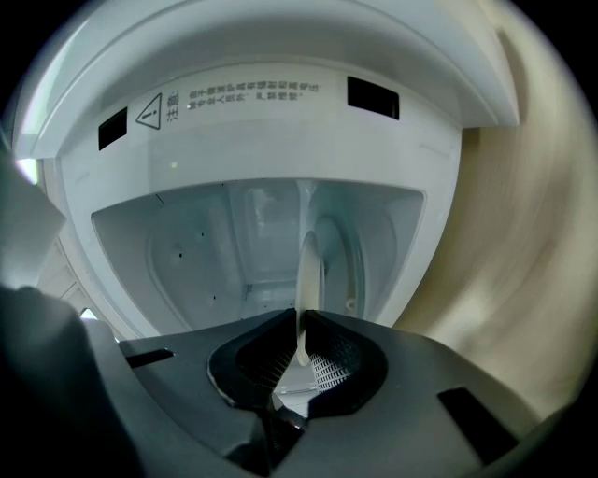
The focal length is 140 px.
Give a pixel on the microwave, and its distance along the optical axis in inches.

(281, 141), 2.0 inches

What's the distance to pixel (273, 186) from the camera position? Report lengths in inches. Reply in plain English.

From where the picture was taken, pixel (273, 186) is about 11.4 inches away.

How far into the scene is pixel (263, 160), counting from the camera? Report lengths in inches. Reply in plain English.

Pixel (263, 160) is at a depth of 2.0 inches.

